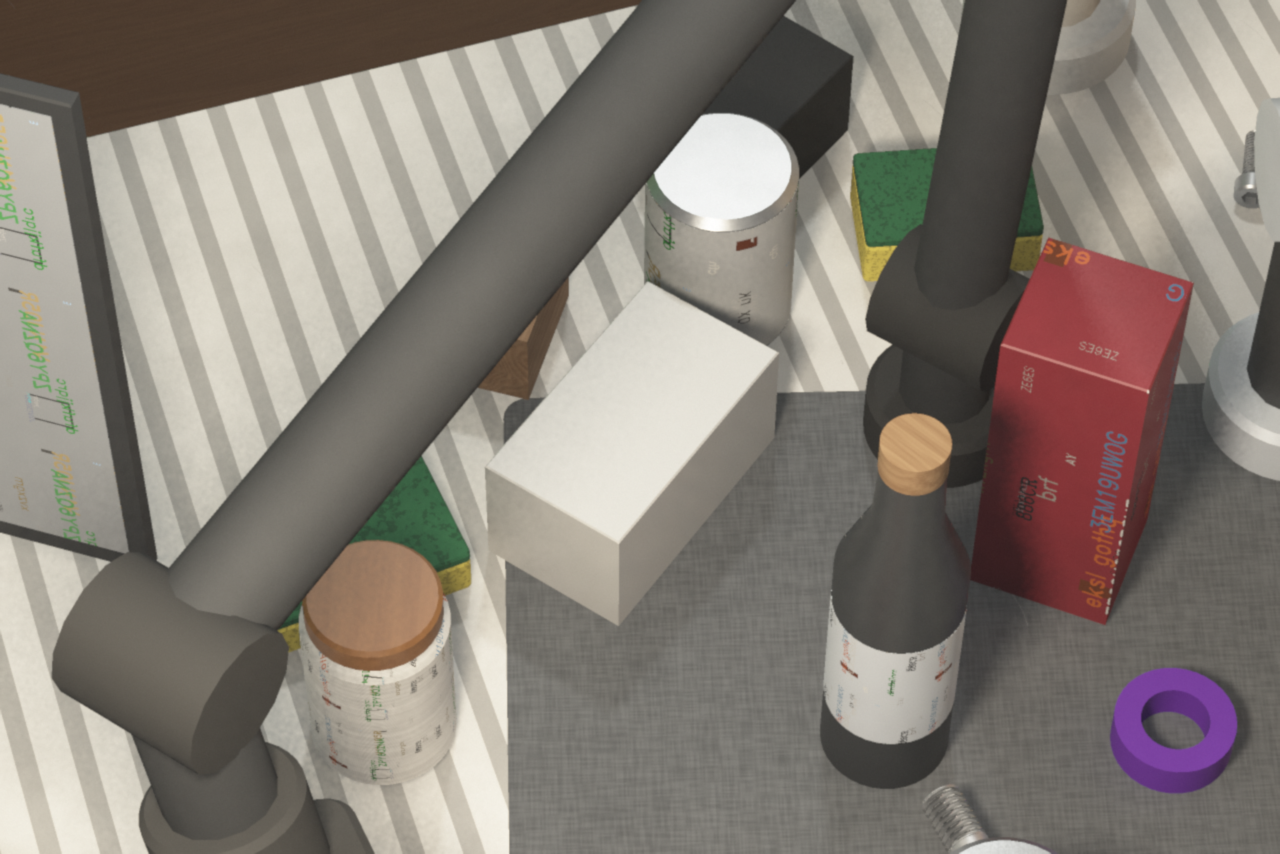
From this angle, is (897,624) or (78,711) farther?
(78,711)

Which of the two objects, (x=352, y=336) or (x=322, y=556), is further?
(x=352, y=336)

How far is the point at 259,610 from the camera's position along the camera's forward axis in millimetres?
1377

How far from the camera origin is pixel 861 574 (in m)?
1.665

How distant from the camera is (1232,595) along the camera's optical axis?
1845 millimetres

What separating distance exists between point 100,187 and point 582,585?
1.177ft

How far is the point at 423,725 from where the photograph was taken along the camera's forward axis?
174.6 centimetres

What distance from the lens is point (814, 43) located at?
197.1cm

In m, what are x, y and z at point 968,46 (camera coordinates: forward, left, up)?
(1.687, -0.143, 0.166)

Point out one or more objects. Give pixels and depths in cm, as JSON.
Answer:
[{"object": "can", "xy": [726, 223], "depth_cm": 183.8}]

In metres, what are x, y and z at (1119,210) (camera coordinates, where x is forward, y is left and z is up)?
(1.985, -0.246, 0.111)

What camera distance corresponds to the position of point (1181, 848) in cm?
176.4

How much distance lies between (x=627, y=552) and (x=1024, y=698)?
199 millimetres

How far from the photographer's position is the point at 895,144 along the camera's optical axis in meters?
2.010

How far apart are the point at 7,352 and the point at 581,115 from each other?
0.306 meters

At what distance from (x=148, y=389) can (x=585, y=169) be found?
1.813ft

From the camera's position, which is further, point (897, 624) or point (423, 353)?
point (897, 624)

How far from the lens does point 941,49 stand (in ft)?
6.721
